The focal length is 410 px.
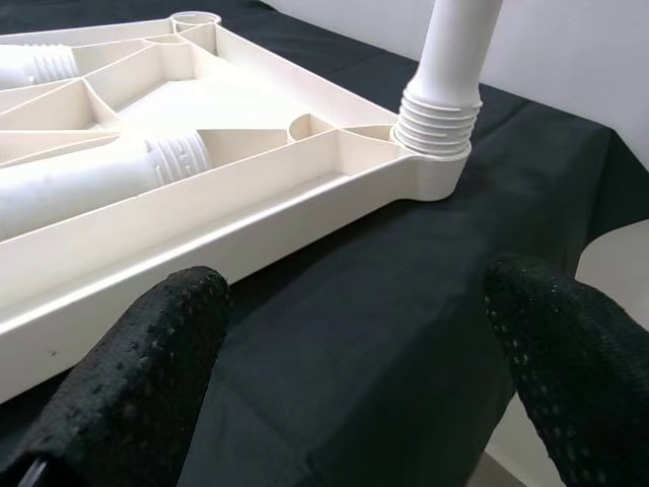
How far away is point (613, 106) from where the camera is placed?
408 millimetres

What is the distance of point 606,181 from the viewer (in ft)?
1.392

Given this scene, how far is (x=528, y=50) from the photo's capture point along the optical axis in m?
0.436

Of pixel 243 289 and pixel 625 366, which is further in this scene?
pixel 243 289

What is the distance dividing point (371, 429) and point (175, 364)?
4.90 inches

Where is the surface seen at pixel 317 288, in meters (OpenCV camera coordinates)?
(-0.006, 0.025, 0.215)

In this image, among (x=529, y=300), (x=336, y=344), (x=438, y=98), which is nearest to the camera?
(x=529, y=300)

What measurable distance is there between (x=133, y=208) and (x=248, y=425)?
0.381 ft

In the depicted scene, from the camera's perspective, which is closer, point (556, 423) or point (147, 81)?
point (556, 423)

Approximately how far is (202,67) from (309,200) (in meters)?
0.240

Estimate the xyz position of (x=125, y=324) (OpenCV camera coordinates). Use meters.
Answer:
(-0.035, 0.014, 0.070)

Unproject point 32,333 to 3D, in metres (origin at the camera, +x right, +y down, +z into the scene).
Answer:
(-0.107, 0.033, 0.148)

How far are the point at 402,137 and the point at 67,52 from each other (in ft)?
0.859

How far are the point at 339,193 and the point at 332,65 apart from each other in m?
0.314

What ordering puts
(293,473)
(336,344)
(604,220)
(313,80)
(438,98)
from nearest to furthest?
(293,473) < (336,344) < (438,98) < (313,80) < (604,220)

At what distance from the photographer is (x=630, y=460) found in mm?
61

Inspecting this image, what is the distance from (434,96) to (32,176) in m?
0.220

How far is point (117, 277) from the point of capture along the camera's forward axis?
6.41 inches

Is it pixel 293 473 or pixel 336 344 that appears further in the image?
pixel 336 344

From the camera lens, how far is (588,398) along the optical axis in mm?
65

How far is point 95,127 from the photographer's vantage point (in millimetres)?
308

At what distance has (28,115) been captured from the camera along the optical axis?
0.269m

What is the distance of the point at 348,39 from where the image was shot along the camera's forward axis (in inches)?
22.39
